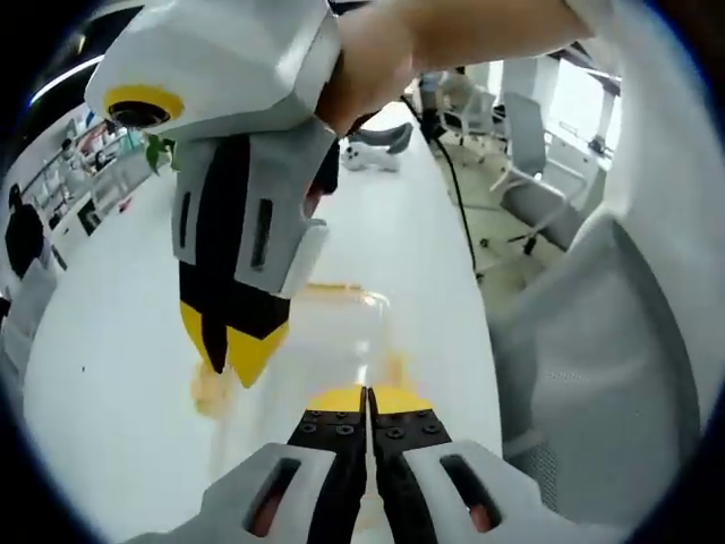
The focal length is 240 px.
How far does the surface at [452, 323] lie from the point of view of this shot?
=> 245 mm
how far between the surface at [321, 209] and the surface at [539, 145]
=> 1232 mm
Find the distance between the surface at [308, 144] and the camera.
=> 68 mm
Is the surface at [344, 401] in excess of 200 mm from the lens? (Y/N)
=> N
farther from camera: the surface at [321, 209] or the surface at [539, 145]?
=> The surface at [539, 145]
How far is the surface at [308, 144] located from the surface at [164, 323]?
=> 318 mm
